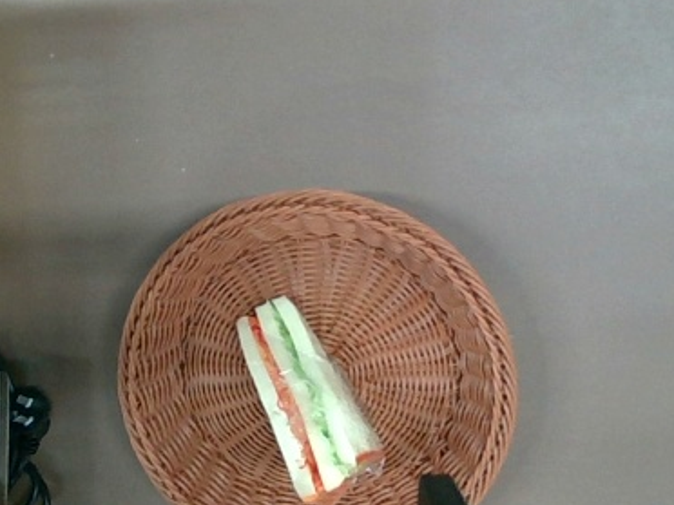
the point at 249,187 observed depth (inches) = 21.2
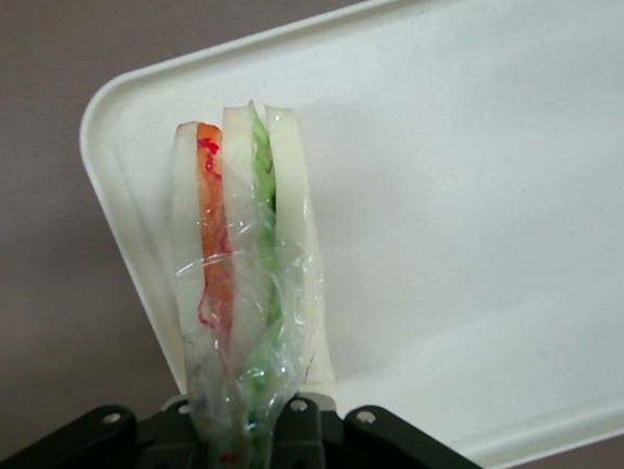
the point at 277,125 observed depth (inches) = 5.9
